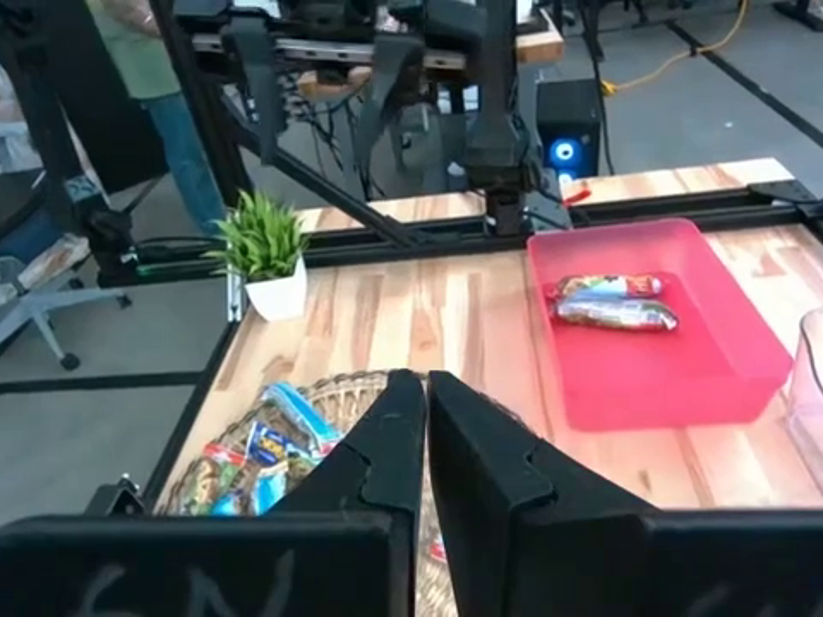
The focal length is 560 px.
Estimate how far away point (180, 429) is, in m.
0.60
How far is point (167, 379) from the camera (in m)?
1.94
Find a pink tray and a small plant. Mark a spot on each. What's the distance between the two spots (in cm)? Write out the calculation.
Pink tray: pixel (630, 395), depth ≈ 47.1 cm
Small plant: pixel (259, 230), depth ≈ 65.7 cm
Gap across the image ≈ 39.0 cm
Depth gap = 65.7 − 47.1 = 18.6 cm
Distance = √(gap across the image² + depth gap²) = √(39.0² + 18.6²) = 43.2 cm
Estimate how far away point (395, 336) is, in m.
0.66
